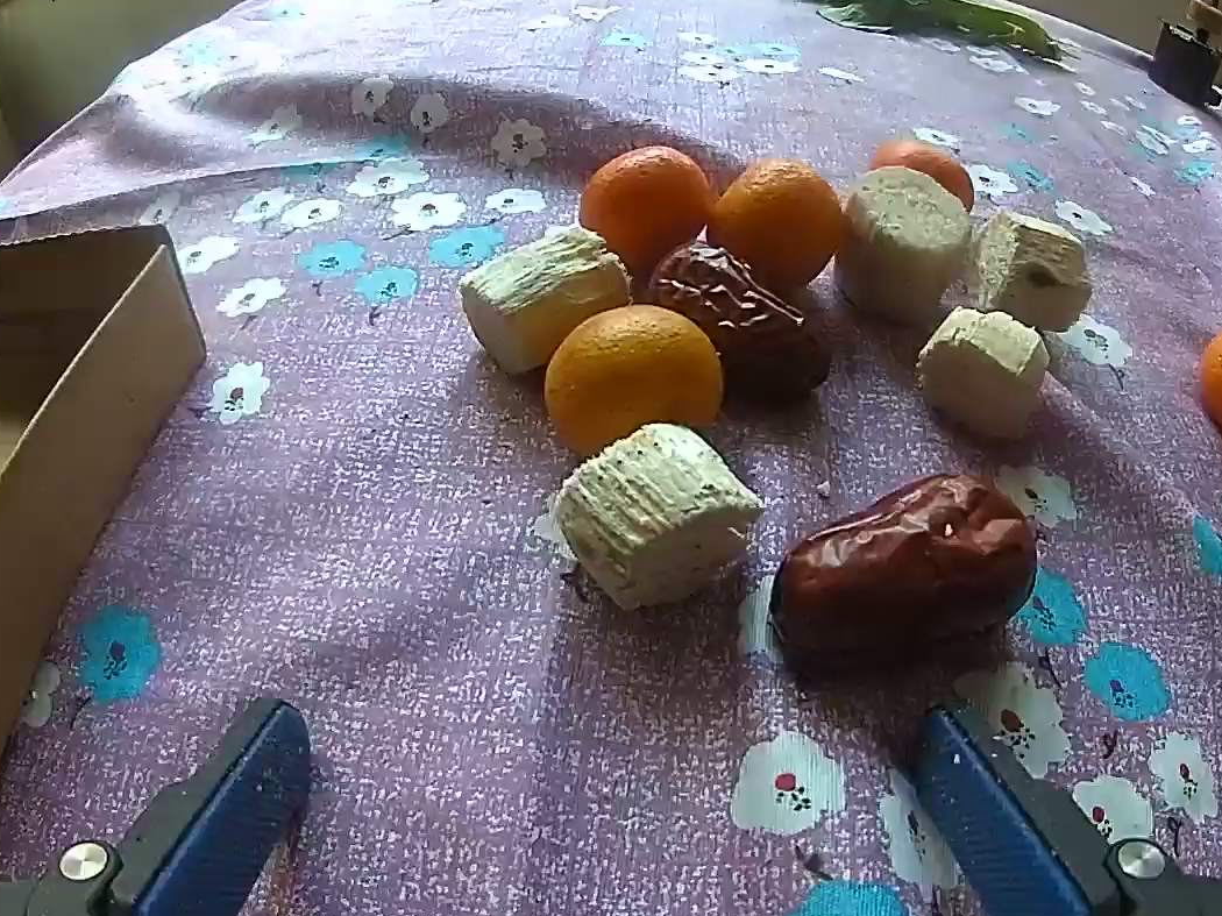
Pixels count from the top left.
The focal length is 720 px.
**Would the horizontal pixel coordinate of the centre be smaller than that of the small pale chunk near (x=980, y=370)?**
yes

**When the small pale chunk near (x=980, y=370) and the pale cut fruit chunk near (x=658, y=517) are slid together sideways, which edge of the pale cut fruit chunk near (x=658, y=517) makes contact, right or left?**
right

